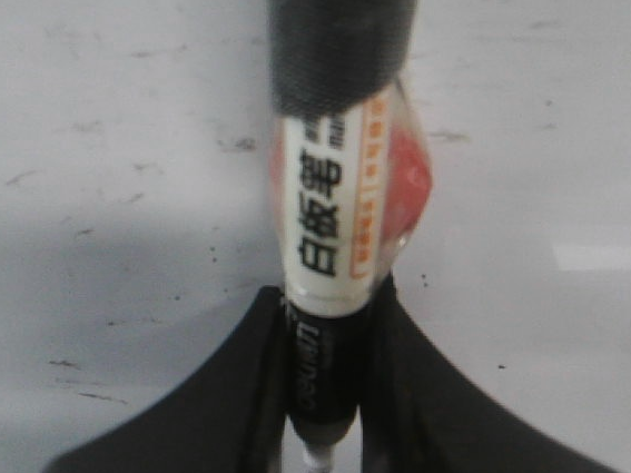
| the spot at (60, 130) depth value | 10.8 centimetres |
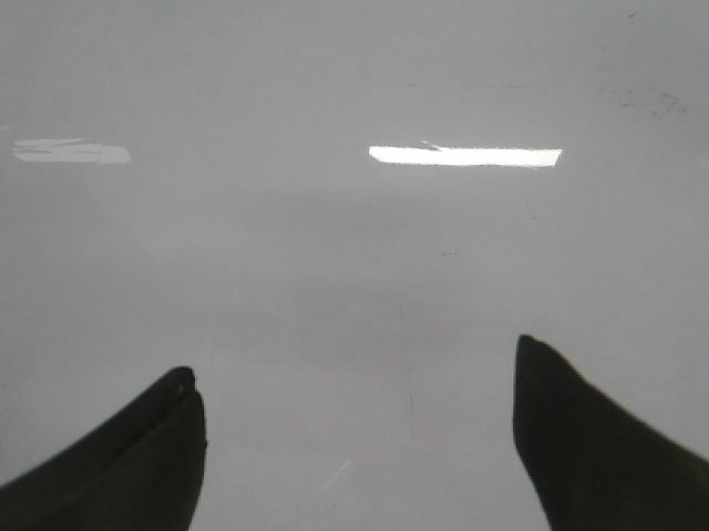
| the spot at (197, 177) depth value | 34.4 centimetres |
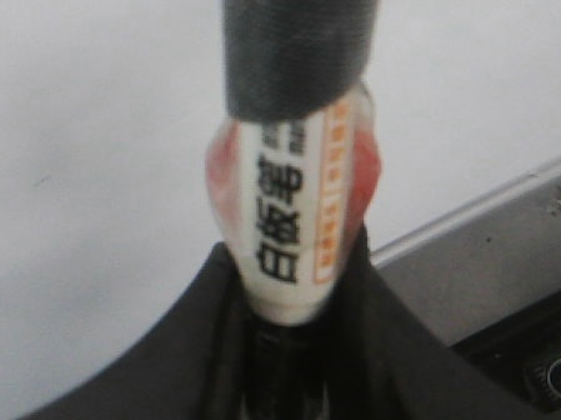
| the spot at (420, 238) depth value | 35.8 centimetres |
